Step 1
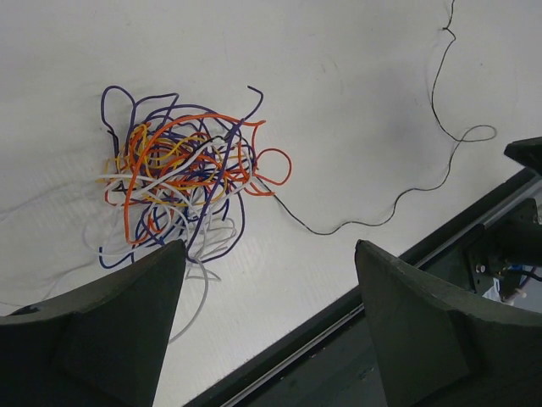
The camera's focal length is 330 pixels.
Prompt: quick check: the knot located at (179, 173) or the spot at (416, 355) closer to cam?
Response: spot at (416, 355)

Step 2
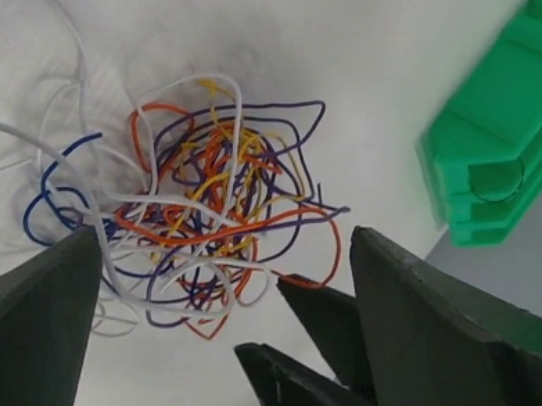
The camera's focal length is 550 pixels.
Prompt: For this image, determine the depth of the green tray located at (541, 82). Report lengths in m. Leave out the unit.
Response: 0.503

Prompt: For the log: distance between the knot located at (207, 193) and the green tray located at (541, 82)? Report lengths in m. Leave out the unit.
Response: 0.379

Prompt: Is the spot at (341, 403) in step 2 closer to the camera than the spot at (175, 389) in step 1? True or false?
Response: True

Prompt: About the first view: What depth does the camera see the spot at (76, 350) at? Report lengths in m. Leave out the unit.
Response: 0.068

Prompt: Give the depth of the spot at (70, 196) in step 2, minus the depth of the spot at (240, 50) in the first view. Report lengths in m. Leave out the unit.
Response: -0.073

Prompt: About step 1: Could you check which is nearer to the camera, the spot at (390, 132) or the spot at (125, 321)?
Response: spot at (125, 321)

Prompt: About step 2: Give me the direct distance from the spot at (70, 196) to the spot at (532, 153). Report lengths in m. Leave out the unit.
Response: 0.522

